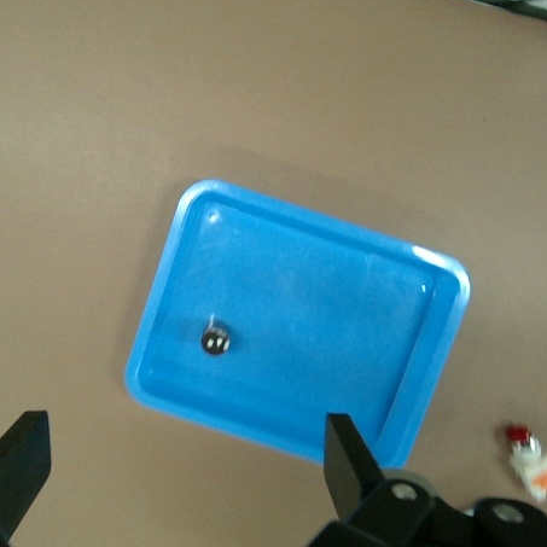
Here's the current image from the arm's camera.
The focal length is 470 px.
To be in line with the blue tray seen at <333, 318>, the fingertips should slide 15 centimeters to the right.
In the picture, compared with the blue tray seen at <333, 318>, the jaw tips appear lower.
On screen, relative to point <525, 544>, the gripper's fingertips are higher.
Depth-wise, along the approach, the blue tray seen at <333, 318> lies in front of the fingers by 37 centimeters.
